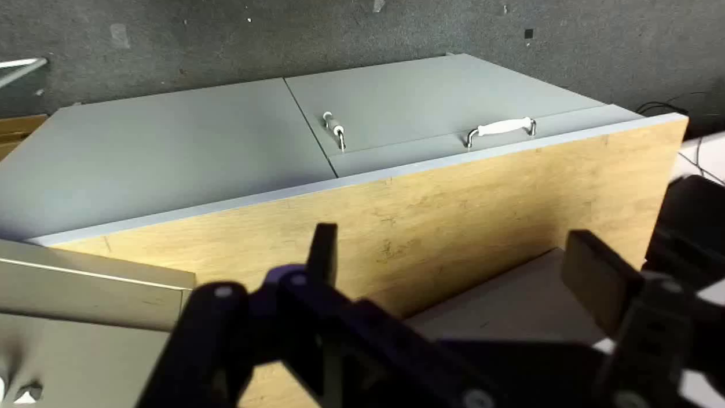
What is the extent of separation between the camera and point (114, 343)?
1.431 ft

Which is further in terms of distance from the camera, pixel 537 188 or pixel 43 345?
pixel 537 188

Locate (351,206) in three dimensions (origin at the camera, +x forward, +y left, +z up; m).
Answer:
(0.627, 0.017, -0.003)

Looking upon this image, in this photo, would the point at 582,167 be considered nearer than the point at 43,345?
No

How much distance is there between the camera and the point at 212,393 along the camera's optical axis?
7.9 centimetres

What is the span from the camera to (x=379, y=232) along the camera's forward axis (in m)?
0.662

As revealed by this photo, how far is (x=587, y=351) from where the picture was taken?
0.299ft

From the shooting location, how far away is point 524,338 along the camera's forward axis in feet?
2.055

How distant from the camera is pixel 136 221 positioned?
1.852 feet

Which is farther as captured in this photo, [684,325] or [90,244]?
[90,244]

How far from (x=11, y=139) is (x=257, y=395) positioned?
1.132 metres

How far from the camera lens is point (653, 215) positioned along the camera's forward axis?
82.1 centimetres

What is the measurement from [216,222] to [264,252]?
0.272ft

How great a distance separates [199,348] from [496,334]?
0.634 meters

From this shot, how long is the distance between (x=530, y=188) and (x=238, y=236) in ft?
1.546

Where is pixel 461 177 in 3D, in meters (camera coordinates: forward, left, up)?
(0.659, -0.153, 0.042)

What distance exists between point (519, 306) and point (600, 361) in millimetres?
644

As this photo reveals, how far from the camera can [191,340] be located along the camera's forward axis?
0.299 ft

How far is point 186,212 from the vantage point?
1.877 feet

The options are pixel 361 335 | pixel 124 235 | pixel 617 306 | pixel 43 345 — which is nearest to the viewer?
pixel 361 335

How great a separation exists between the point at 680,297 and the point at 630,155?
2.416 feet

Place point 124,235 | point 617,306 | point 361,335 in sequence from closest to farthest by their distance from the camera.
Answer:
point 361,335 → point 617,306 → point 124,235

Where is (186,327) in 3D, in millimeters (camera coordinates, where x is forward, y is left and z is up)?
(96, 39, -28)
